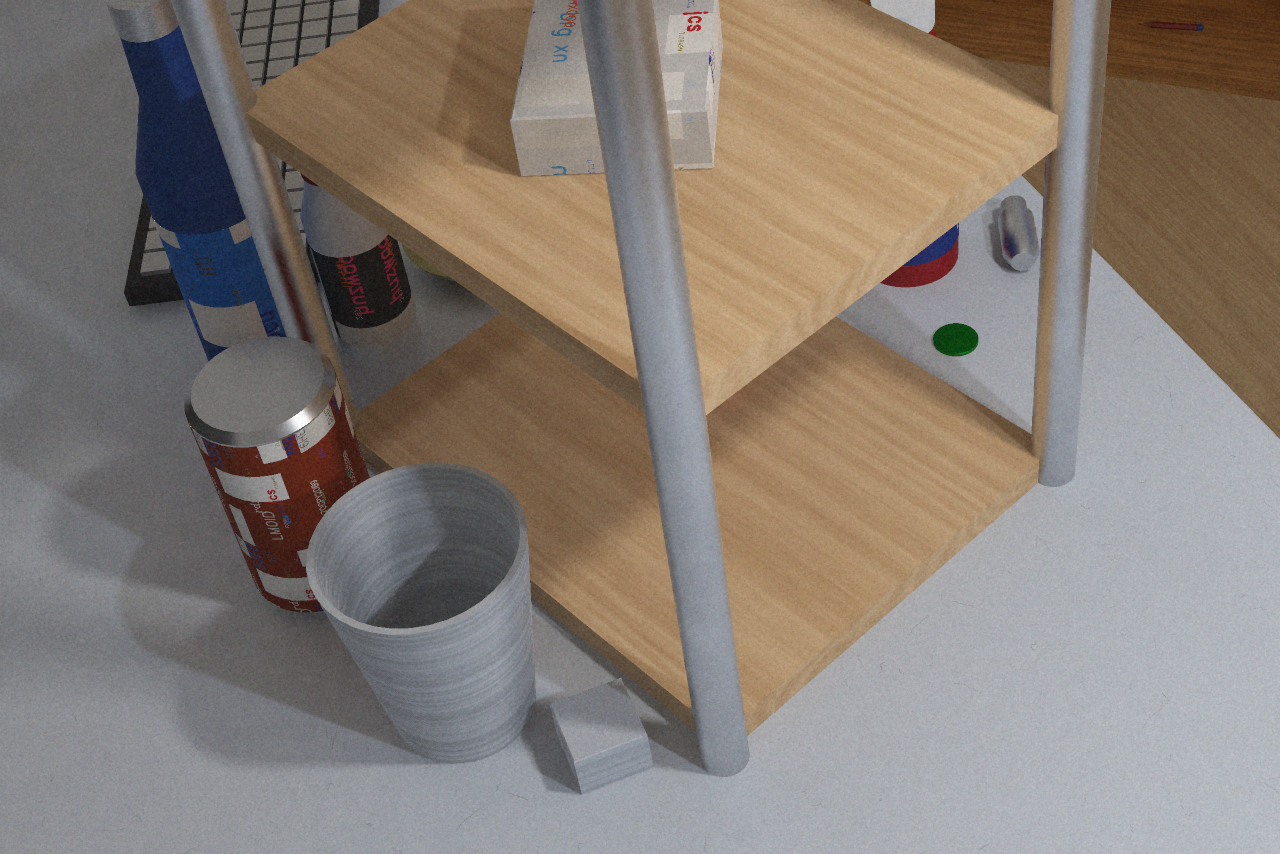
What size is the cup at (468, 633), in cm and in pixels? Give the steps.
Actual size ≈ 12.8 cm
Opposite edges: (372, 477), (526, 726)
Size in pixels = √((526 - 372)² + (726 - 477)²) = 293 px
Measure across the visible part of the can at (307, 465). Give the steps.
Actual size ≈ 6.5 cm
Opposite edges: (221, 502), (358, 445)
Size in pixels = √((358 - 221)² + (502 - 445)²) = 148 px
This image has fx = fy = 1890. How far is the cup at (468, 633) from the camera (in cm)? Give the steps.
Distance = focal length × actual size / size in pixels = 1890 × 12.8 / 293 = 82.6 cm
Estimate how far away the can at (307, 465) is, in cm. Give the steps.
Distance = focal length × actual size / size in pixels = 1890 × 6.5 / 148 = 83.0 cm
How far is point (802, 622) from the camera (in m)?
0.821
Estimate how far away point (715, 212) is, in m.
0.712
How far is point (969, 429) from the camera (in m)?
0.888
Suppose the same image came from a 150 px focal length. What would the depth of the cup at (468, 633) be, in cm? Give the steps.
Distance = focal length × actual size / size in pixels = 150 × 12.8 / 293 = 6.6 cm
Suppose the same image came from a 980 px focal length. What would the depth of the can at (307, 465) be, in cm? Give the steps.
Distance = focal length × actual size / size in pixels = 980 × 6.5 / 148 = 43.0 cm
